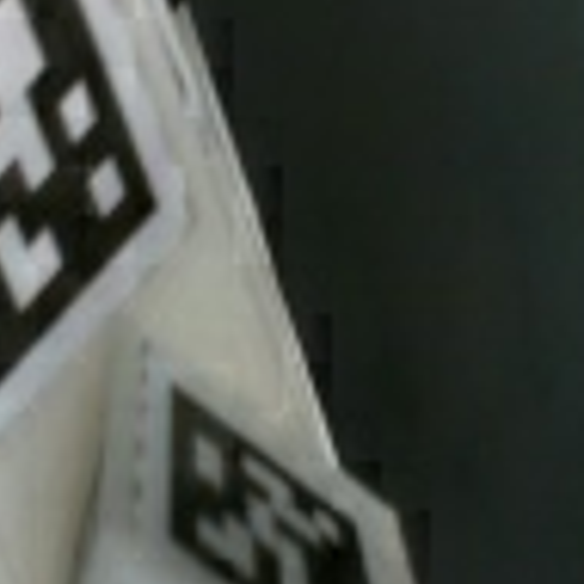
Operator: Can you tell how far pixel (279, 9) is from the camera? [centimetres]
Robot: Around 19.4 centimetres.
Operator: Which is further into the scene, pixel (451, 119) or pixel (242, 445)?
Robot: Pixel (451, 119) is further away.
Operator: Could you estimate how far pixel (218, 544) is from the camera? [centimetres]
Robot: The depth is 7.3 centimetres.
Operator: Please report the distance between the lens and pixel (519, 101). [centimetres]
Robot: Its depth is about 20.5 centimetres.
